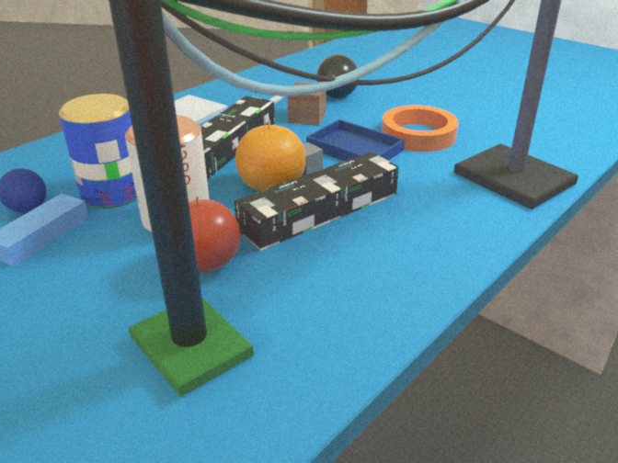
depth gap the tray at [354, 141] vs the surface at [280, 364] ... 336 mm
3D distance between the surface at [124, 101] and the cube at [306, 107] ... 283 mm
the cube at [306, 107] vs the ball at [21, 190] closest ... the ball
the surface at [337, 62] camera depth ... 913 mm
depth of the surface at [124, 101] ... 660 mm
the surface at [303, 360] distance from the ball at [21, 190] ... 373 mm
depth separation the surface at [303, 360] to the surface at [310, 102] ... 365 mm
